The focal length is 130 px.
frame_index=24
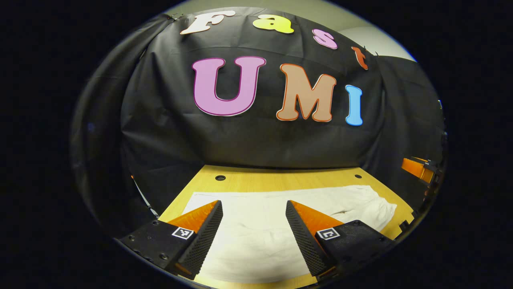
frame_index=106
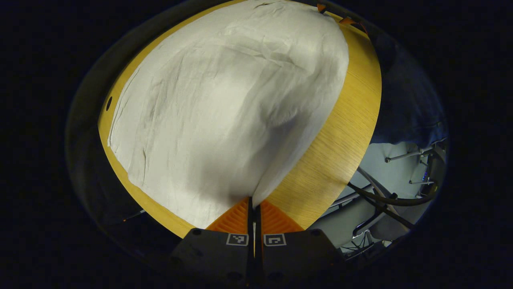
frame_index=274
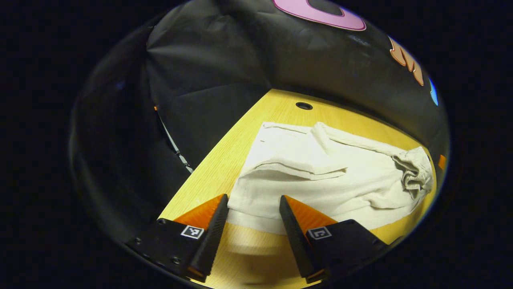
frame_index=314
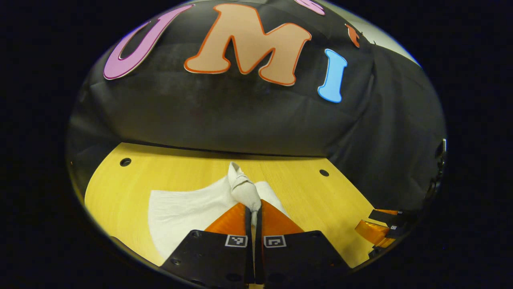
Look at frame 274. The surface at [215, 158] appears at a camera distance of 183 mm.
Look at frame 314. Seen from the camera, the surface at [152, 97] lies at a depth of 246 mm.
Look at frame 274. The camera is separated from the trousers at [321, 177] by 143 mm.
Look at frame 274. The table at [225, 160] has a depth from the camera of 179 mm.
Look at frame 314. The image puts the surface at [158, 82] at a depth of 229 mm.
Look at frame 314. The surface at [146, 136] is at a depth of 311 mm.
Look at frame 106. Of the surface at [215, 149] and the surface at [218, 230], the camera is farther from the surface at [215, 149].
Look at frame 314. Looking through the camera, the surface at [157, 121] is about 296 mm away.
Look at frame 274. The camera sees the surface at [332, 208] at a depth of 115 mm.
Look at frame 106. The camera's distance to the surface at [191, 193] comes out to 151 mm.
